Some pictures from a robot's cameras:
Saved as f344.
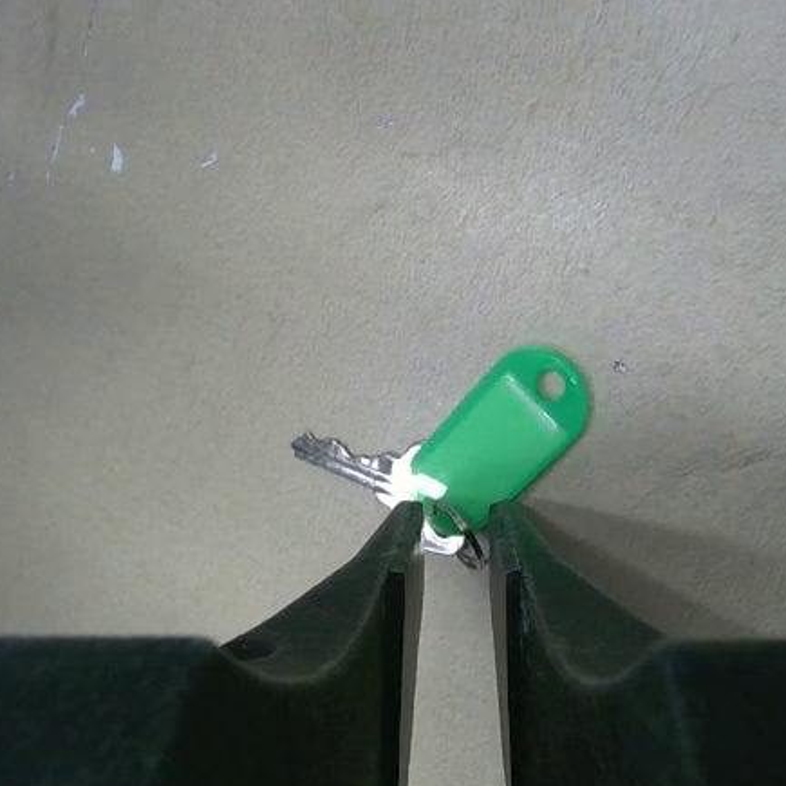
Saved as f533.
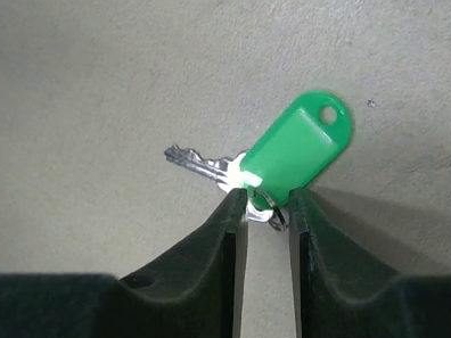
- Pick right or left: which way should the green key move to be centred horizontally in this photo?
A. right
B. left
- B
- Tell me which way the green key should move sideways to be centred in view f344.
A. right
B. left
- B
